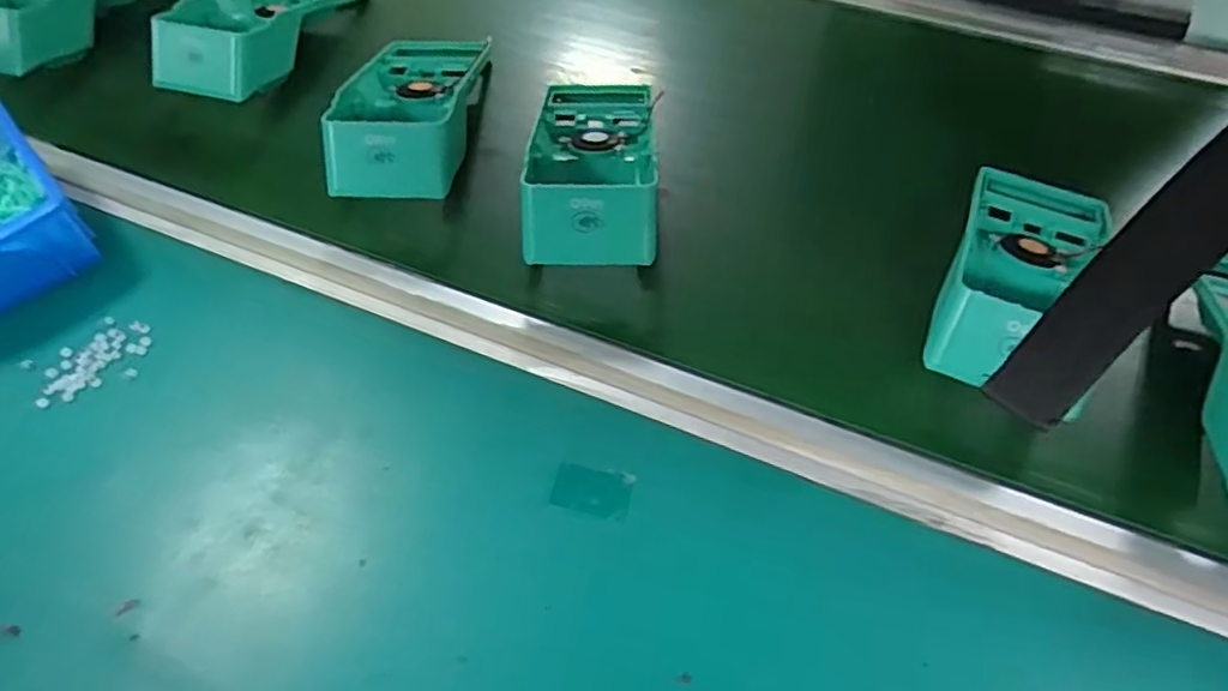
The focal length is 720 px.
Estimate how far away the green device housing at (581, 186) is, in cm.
46.8
